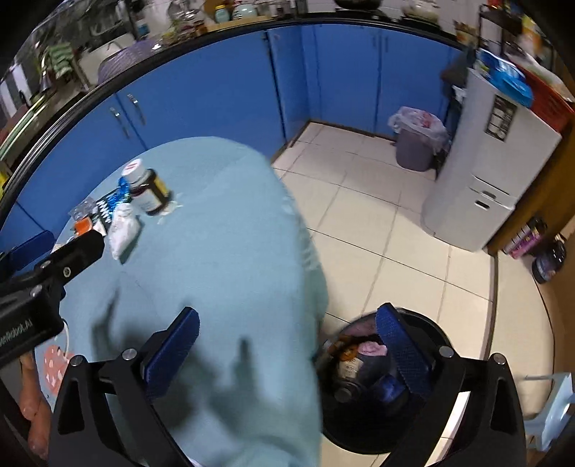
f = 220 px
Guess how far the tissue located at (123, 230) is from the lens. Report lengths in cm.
Roughly 21.4 cm.
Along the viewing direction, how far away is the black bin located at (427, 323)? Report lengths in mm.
Close to 259 mm.
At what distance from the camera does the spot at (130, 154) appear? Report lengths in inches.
Maybe 18.7 in.
